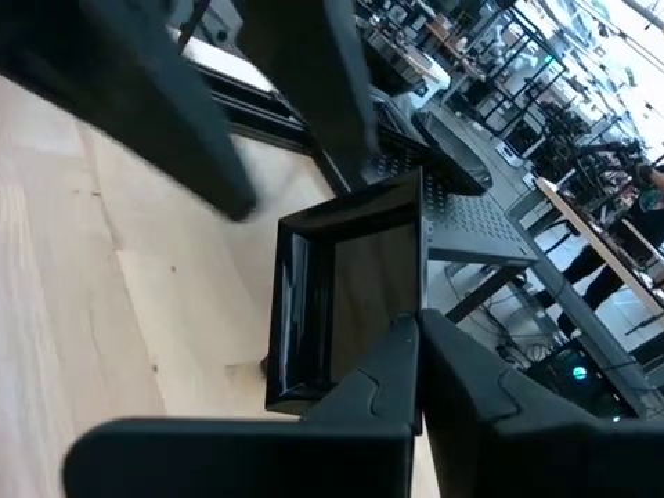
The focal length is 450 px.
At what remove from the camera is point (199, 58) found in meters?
0.57

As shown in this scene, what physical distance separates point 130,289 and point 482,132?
198.10 inches

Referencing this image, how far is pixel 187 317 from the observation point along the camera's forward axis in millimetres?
320

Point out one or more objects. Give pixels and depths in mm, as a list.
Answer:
- square mini plate [345, 299]: 141 mm

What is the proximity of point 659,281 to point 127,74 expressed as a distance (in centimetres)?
282.9

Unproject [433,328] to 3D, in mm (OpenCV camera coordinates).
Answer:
(21, 16, 91)

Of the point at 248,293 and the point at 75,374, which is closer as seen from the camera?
the point at 75,374

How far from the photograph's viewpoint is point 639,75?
385.9 cm

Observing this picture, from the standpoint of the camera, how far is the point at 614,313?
2.36 metres

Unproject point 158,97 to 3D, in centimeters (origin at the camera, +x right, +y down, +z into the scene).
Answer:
(-3.7, -3.2, 9.9)

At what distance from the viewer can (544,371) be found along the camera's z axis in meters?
2.21

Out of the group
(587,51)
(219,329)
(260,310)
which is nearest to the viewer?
(219,329)

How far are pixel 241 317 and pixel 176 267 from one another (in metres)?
0.06

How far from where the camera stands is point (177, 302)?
1.059ft

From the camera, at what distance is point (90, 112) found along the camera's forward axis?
0.367 feet

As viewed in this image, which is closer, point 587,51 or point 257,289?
point 257,289

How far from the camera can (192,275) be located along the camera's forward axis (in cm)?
34.9

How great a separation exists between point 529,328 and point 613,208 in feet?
3.02
